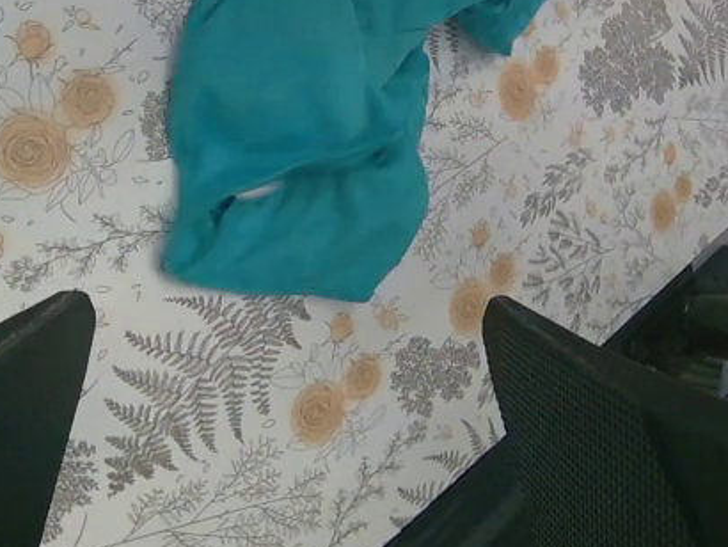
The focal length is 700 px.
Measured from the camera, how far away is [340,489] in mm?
469

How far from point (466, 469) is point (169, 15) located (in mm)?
382

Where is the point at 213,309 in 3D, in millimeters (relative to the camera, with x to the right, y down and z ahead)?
(-88, 21, 403)

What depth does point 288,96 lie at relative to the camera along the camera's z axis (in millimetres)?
381

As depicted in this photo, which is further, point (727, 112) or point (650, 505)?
point (727, 112)

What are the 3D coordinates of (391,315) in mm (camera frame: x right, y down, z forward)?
(18, 28, 486)

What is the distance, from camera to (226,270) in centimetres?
39.9

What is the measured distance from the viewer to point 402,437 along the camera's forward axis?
499 mm

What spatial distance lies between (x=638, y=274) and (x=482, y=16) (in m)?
0.295

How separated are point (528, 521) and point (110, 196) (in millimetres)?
422

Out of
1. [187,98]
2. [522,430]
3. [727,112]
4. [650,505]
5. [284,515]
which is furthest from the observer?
[727,112]

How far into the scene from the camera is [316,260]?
43.0 centimetres

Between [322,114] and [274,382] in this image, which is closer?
[322,114]

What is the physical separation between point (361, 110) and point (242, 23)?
86mm

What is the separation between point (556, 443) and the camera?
0.113 metres

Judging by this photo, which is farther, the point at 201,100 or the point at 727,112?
the point at 727,112

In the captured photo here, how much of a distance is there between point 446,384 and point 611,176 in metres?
0.249

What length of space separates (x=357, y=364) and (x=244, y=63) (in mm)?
211

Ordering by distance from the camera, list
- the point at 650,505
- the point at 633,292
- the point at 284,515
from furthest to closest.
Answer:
the point at 633,292, the point at 284,515, the point at 650,505

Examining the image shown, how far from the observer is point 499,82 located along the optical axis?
1.752 feet

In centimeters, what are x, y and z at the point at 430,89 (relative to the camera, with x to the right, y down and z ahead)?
(4.7, -13.0, 49.3)

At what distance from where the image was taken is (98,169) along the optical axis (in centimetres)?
35.5

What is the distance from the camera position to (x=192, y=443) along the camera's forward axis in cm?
40.2
